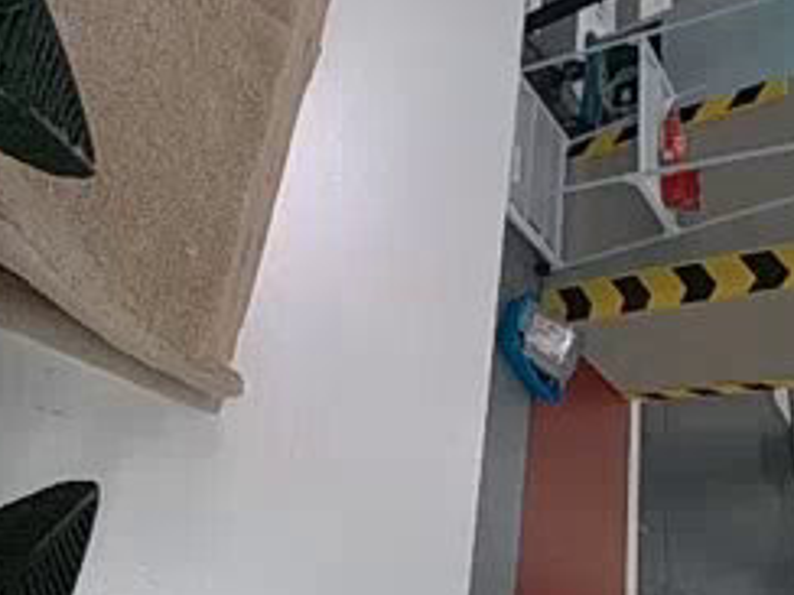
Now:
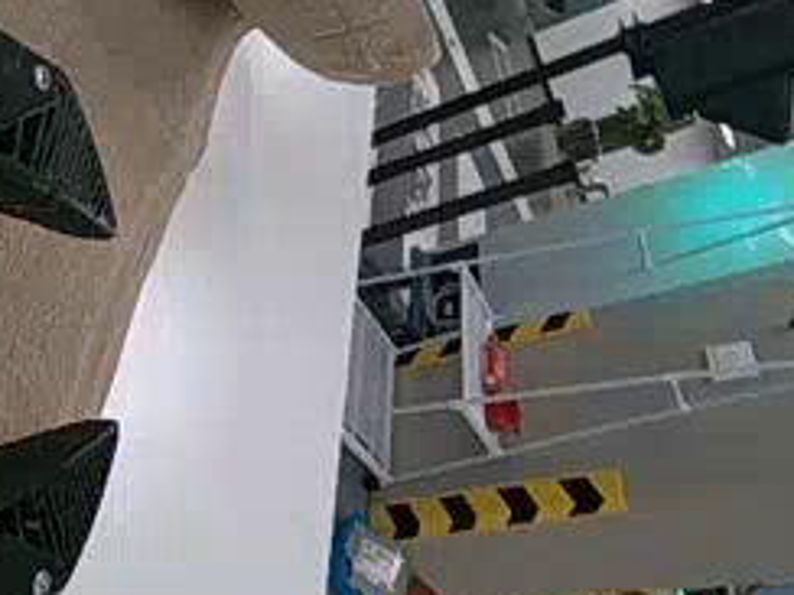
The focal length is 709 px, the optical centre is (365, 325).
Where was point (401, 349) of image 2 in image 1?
[574, 139]
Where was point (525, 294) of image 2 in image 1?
[714, 63]
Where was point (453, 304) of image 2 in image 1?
[631, 87]
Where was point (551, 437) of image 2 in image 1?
[734, 211]
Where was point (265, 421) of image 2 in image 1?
[456, 20]
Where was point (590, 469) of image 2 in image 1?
[775, 243]
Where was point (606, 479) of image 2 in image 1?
[793, 252]
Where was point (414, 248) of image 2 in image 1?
[589, 34]
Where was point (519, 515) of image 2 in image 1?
[694, 293]
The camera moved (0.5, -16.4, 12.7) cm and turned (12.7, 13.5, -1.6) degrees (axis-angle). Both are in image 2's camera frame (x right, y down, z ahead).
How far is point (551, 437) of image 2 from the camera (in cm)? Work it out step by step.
Same point in image 1: (734, 211)
Lens distortion: small
With the camera's turn undone = (734, 211) rotated by (-12.7, -13.5, 1.6) degrees = (540, 380)
Parallax in y = 380 − 437 = -57 px
Pixels from centre = 380 − 325 = 55 px
Depth = (focal length × move down − pixels from centre × move ahead) / parallax = (709 × (-16.4) − 55 × 12.7) / (-57) = (-11627.6 − 698.5) / (-57) = -12326.1 / (-57) = 216.2 cm
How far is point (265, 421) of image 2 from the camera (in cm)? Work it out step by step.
Same point in image 1: (456, 20)
Lens distortion: small
With the camera's turn undone = (456, 20) rotated by (-12.7, -13.5, 1.6) degrees = (293, 194)
Parallax in y = 194 − 421 = -227 px
Pixels from centre = 194 − 325 = -131 px
Depth = (focal length × move down − pixels from centre × move ahead) / parallax = (709 × (-16.4) − (-131) × 12.7) / (-227) = (-11627.6 − (-1663.7)) / (-227) = -9963.9 / (-227) = 43.9 cm
